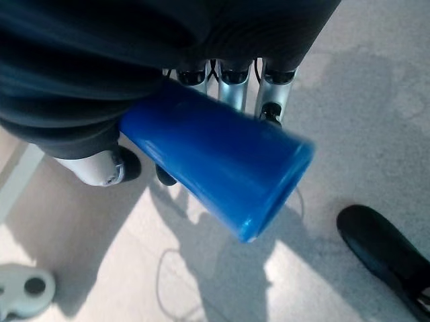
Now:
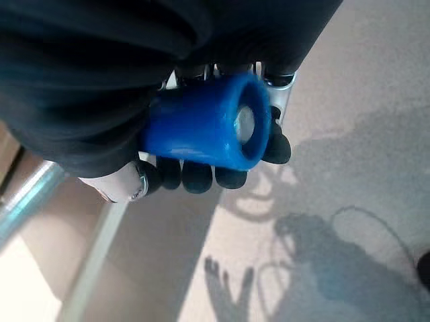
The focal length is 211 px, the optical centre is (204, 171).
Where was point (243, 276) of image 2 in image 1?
hidden
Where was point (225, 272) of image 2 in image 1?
hidden
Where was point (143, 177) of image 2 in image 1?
on the gripper
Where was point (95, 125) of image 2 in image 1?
on the gripper
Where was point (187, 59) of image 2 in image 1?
on the gripper
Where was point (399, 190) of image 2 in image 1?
[376, 132]
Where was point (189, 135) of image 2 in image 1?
moved
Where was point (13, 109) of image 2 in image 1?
on the gripper
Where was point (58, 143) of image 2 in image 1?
on the gripper
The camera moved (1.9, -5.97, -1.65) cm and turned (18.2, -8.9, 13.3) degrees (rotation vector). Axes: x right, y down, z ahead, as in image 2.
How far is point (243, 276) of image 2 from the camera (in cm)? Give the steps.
Match in image 1: hidden, so can't triangulate
Depth by eye ≈ 35.2 cm
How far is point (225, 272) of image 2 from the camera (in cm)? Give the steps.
Match in image 1: hidden, so can't triangulate
Depth by eye ≈ 36.2 cm
